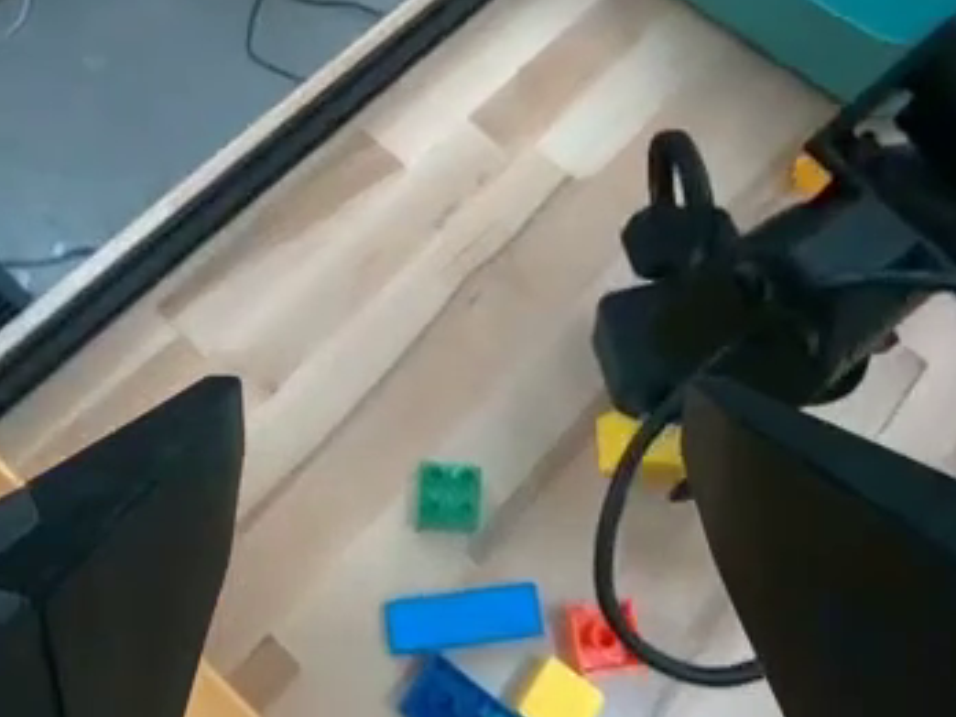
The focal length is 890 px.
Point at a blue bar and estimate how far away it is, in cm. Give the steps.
Location: (479, 616)
Endpoints: (389, 628), (538, 608)
Apparent size = √((538 - 389)² + (628 - 608)²) = 150 px
Actual size ≈ 7.4 cm
Distance from the camera = focal length × actual size / apparent size = 890 × 7.4 / 150 = 43.9 cm
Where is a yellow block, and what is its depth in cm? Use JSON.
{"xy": [564, 696], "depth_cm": 40.6}
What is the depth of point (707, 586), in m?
0.459
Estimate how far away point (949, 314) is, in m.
0.531
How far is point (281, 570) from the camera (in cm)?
45.6
